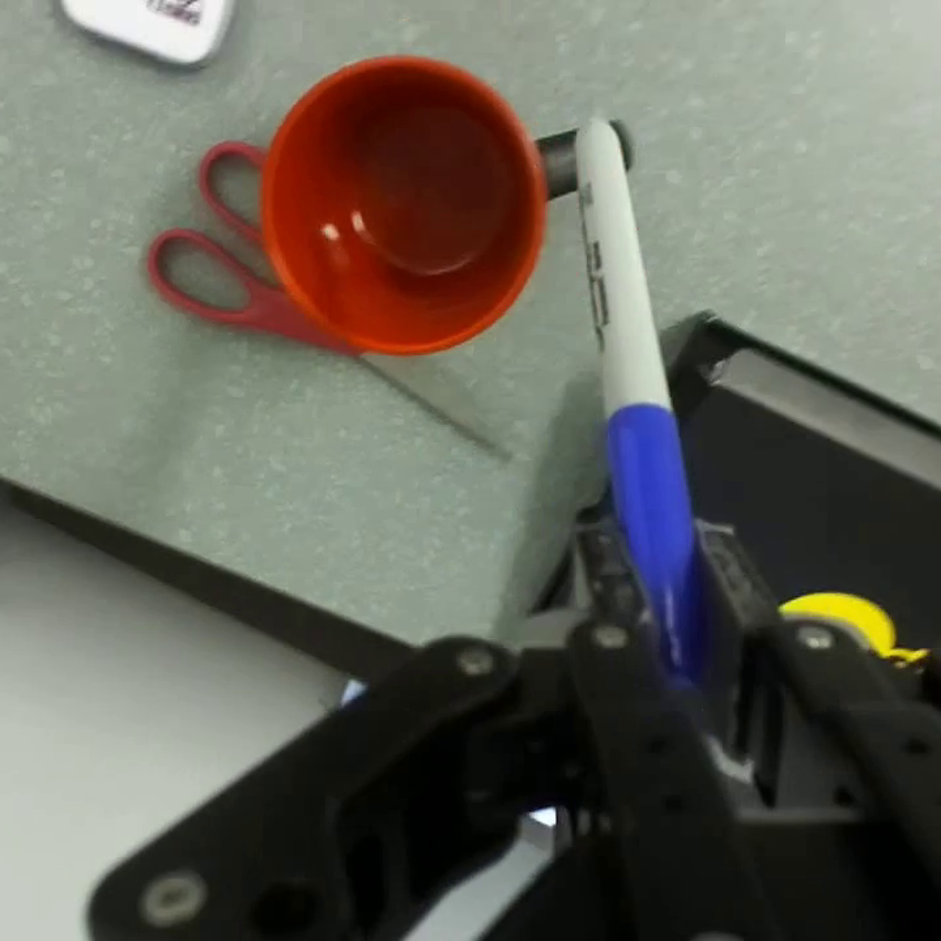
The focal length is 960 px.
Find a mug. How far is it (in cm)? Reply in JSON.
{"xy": [305, 184], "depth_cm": 32.3}
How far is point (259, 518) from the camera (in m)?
0.43
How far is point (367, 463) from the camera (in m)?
0.42
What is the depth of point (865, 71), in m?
0.35
